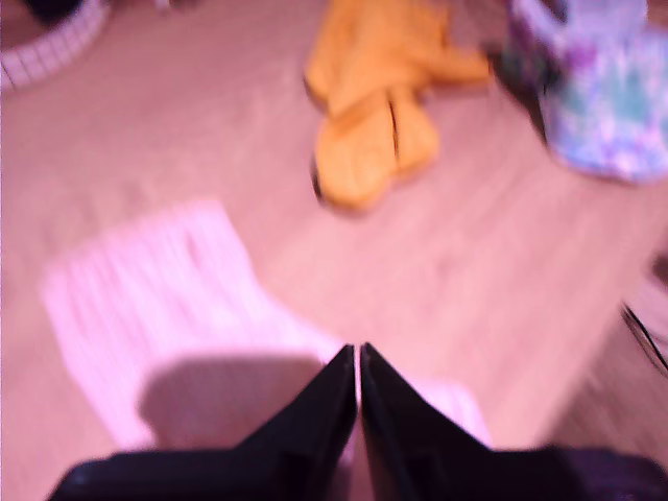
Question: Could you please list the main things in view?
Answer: Pink sock-like item, orange-yellow fabric item, multicoloured patterned item, part of a white ribbed object, dark gripper, wooden surface

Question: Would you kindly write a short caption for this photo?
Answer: Blurry gripper view of fabric items on a wooden surface

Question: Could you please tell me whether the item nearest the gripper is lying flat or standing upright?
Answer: Lying flat

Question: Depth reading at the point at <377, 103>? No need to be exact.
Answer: 31 centimetres

